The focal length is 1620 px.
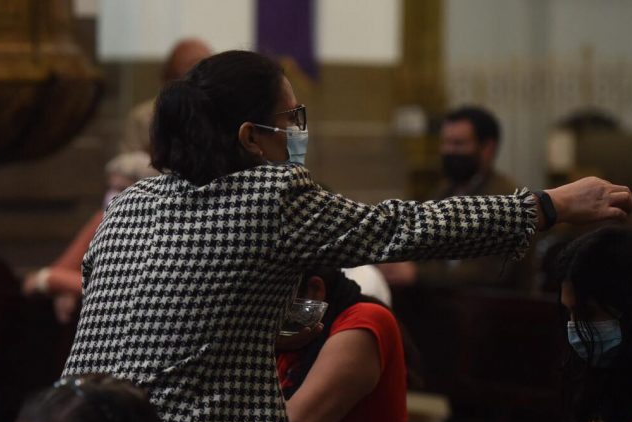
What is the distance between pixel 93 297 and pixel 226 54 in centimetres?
48

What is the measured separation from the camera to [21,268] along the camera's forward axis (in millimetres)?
8482

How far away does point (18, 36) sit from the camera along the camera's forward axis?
5.97 metres

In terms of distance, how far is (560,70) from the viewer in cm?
1364

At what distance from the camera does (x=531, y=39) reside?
1412cm

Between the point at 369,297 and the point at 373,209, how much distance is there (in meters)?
0.90

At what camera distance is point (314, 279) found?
11.4ft

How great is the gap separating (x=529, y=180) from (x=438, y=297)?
7.31 m

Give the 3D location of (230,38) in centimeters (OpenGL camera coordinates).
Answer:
(-53, 107, -1008)

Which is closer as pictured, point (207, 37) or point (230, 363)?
point (230, 363)

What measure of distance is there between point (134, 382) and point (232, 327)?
184mm

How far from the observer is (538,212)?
8.85 feet

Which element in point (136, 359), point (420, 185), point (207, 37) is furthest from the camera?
point (420, 185)

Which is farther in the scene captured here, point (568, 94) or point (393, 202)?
point (568, 94)

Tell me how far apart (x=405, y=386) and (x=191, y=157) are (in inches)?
38.4

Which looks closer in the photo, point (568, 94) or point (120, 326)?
point (120, 326)

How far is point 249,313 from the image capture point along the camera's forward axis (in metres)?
2.67

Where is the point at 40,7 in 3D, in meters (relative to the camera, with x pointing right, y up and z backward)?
(-1.03, 0.76, -6.02)

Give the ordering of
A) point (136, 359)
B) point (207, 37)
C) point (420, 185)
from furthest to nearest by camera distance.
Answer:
point (420, 185), point (207, 37), point (136, 359)

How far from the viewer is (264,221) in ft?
8.65

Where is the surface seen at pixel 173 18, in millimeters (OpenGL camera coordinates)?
(-865, 1168, -9843)

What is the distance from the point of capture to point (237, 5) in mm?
10122

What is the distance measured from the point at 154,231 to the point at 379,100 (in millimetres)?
7857
